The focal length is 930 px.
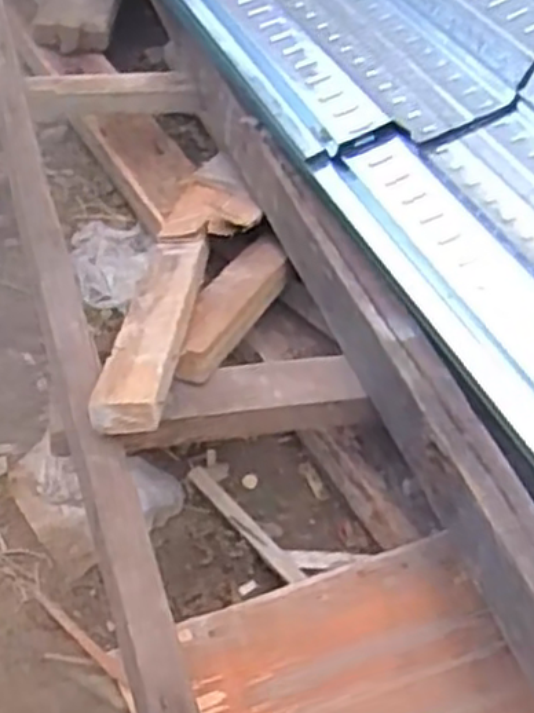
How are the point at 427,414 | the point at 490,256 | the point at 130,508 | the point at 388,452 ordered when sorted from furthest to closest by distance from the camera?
the point at 388,452
the point at 490,256
the point at 427,414
the point at 130,508

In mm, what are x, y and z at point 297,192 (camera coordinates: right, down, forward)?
(33, -190, 1087)

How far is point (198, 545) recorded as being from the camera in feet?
3.309

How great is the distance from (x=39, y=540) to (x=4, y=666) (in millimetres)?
146

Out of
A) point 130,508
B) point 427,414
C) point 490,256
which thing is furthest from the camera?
point 490,256

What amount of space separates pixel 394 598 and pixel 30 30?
1.113 m

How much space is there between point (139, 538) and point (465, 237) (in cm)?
45.0

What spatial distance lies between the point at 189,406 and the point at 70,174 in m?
0.674

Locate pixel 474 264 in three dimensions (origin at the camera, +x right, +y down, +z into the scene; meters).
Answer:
(0.196, -0.089, 0.930)

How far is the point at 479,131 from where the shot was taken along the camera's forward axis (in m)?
1.108

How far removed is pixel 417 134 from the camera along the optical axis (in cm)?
111.4

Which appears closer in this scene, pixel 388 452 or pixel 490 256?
pixel 490 256

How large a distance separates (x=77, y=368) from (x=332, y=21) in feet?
2.229

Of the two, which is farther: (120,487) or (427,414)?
(427,414)

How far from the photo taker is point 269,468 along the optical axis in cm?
108.8

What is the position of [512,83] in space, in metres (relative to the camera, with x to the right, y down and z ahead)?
(0.282, -0.319, 1.126)

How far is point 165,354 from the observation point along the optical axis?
0.828m

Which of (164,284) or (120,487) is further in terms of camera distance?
(164,284)

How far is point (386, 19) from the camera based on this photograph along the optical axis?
1.244 m

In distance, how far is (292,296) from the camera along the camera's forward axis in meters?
1.157

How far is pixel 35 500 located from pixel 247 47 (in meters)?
0.625

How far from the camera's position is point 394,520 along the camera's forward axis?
99.8 centimetres

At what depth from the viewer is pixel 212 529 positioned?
1027 millimetres
